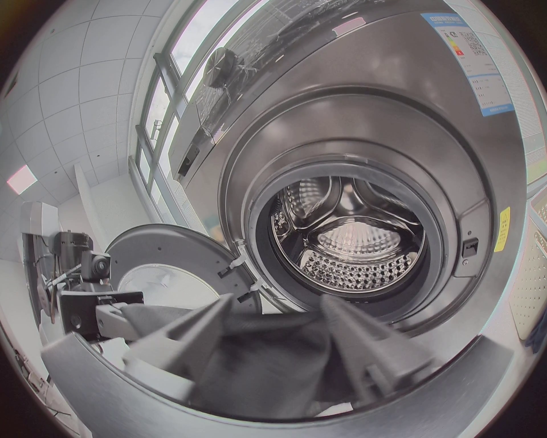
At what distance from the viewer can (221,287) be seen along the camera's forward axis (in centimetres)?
29.6

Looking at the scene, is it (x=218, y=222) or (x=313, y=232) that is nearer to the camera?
(x=218, y=222)

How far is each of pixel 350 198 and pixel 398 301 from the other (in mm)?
302

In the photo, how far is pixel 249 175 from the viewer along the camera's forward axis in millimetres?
221

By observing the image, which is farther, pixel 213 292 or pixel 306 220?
pixel 306 220

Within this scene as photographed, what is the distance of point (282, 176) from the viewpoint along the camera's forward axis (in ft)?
0.599

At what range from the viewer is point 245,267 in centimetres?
32.9

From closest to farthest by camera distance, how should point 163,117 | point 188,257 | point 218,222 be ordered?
1. point 188,257
2. point 218,222
3. point 163,117

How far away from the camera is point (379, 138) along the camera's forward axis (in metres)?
0.112

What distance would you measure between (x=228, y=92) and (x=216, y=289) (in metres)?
0.358

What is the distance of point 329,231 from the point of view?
0.518 metres

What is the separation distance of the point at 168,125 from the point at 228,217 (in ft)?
6.559

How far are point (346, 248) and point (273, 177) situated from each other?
0.437 m

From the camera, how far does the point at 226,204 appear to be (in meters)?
0.284

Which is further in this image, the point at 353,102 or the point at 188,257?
the point at 188,257

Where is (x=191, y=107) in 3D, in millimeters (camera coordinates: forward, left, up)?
(206, 148, 201)

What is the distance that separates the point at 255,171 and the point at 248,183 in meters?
0.027

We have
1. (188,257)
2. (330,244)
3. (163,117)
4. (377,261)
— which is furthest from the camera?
(163,117)

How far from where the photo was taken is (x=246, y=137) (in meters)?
0.185

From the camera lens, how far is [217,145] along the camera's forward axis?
8.36 inches

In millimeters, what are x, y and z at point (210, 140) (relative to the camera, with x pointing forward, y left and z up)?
(212, 103, 129)

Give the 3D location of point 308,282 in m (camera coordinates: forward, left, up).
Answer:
(0.352, -0.087, -0.158)

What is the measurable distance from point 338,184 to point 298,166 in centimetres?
29.7
